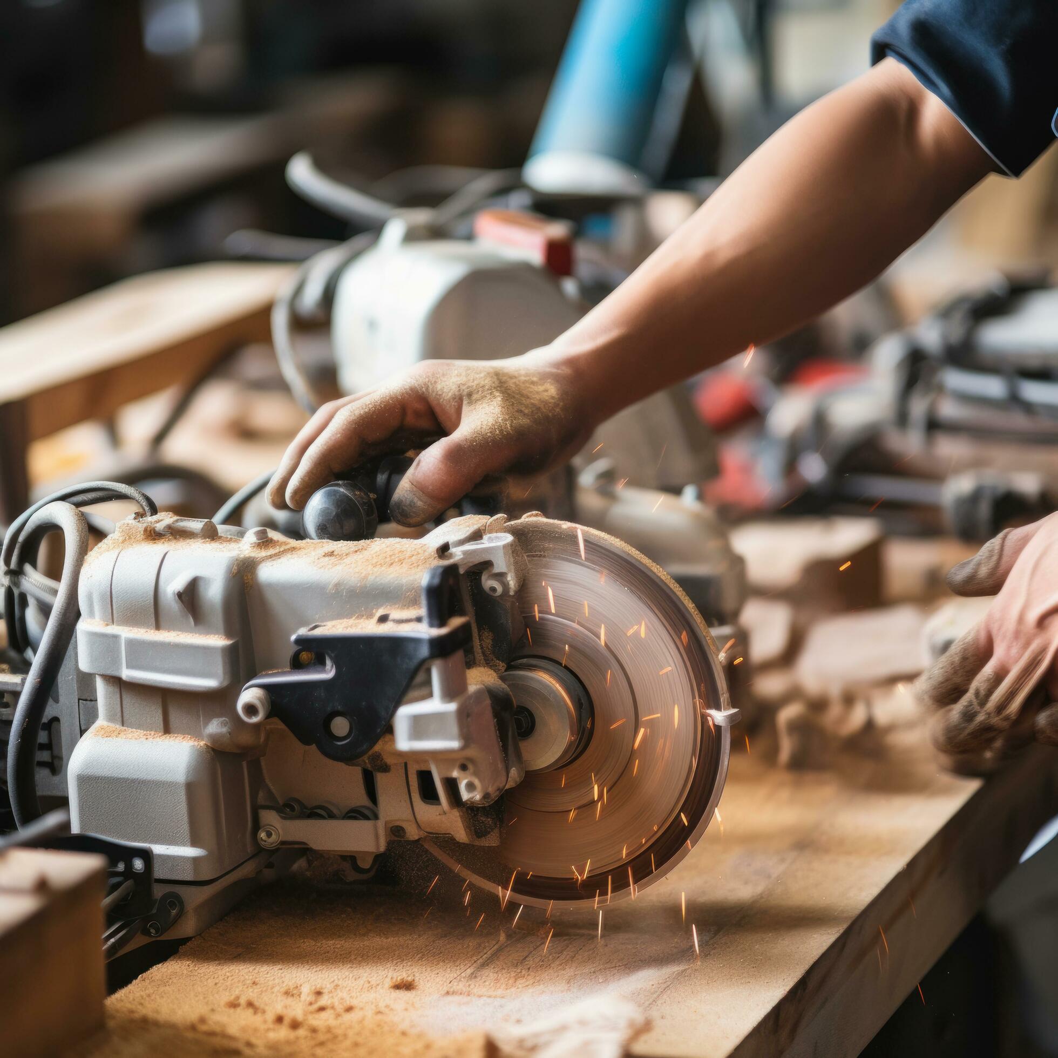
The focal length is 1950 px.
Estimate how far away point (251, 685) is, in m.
0.93
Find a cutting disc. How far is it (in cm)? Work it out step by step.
Pixel: (624, 727)
Opposite edges: (592, 904), (624, 546)
Apparent size = √((624 - 592)² + (904 - 546)²) = 359 px
Actual size ≈ 17.7 cm
Distance = focal length × actual size / apparent size = 1950 × 17.7 / 359 = 96.1 cm
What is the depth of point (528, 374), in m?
1.09
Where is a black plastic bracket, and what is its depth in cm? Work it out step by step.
Pixel: (362, 673)
Opposite edges: (288, 726), (459, 595)
Apparent size = √((459 - 288)² + (726 - 595)²) = 215 px
Actual size ≈ 10.1 cm
Distance = focal length × actual size / apparent size = 1950 × 10.1 / 215 = 91.6 cm
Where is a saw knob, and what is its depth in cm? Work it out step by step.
Pixel: (340, 513)
Opposite edges: (302, 516), (377, 510)
Apparent size = √((377 - 302)² + (516 - 510)²) = 75 px
Actual size ≈ 3.9 cm
Distance = focal length × actual size / apparent size = 1950 × 3.9 / 75 = 101.4 cm
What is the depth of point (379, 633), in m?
0.91
